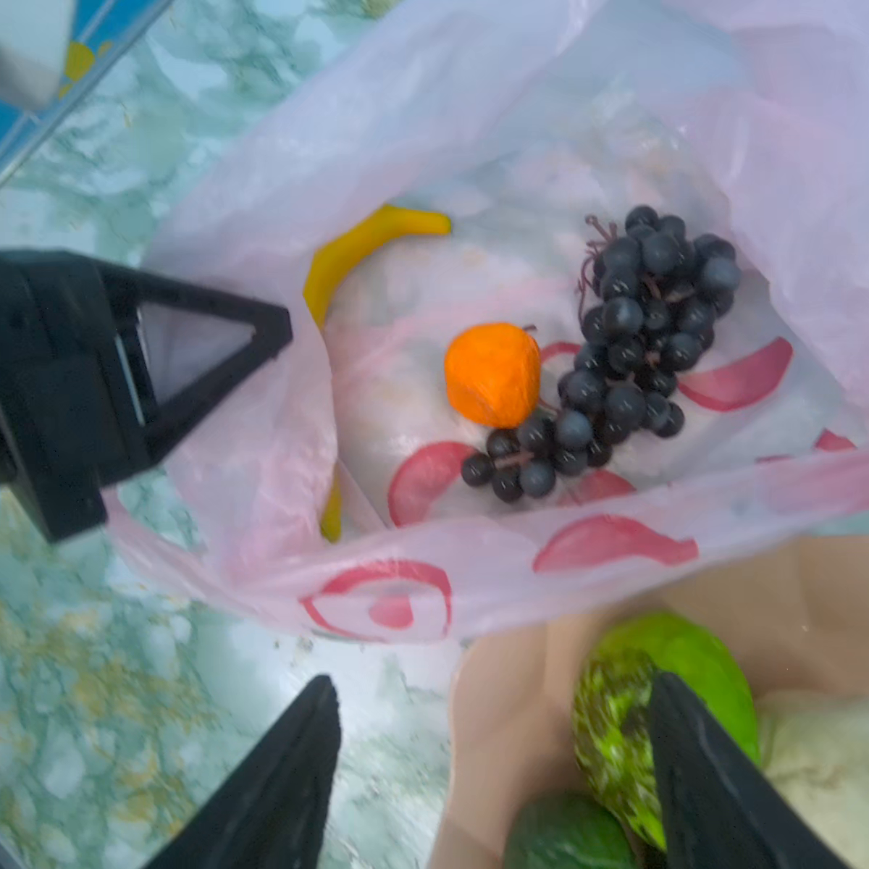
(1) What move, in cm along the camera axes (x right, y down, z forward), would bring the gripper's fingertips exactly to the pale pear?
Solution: (12.3, 5.7, 7.1)
